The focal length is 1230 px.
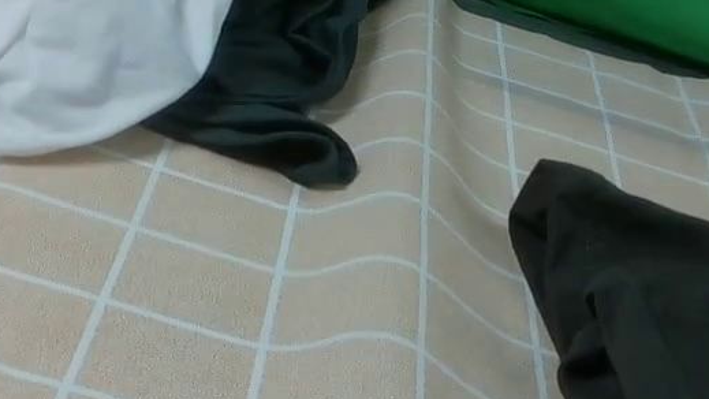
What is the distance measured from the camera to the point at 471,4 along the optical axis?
0.634 m

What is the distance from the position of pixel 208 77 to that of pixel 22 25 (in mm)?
73

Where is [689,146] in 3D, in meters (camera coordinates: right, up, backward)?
(0.153, 0.024, -0.569)

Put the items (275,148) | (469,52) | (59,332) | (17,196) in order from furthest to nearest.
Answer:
(469,52) → (275,148) → (17,196) → (59,332)

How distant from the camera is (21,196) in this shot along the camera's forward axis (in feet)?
1.243

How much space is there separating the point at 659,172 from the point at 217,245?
23.2 cm

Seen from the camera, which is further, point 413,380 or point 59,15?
point 59,15

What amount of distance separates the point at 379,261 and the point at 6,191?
0.117 metres

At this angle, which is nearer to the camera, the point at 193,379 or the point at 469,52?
the point at 193,379

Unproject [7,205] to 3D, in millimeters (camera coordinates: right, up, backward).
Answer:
(-105, -2, -371)

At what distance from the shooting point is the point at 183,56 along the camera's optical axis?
1.419ft

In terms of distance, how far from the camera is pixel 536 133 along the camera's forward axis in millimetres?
534

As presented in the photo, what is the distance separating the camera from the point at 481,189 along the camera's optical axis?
0.477 meters

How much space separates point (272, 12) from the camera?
50.7 centimetres

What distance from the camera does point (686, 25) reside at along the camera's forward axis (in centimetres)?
63.7

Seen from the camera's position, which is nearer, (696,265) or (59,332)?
(59,332)

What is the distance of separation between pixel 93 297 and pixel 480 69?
272mm

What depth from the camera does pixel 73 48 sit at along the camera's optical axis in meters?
0.410

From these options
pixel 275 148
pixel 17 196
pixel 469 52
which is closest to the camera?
pixel 17 196

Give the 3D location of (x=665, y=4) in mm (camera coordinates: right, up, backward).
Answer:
(158, 98, -634)

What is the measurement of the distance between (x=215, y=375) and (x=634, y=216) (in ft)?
0.577

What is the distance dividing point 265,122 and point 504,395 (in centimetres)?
13.4

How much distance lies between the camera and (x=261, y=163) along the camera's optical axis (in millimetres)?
438
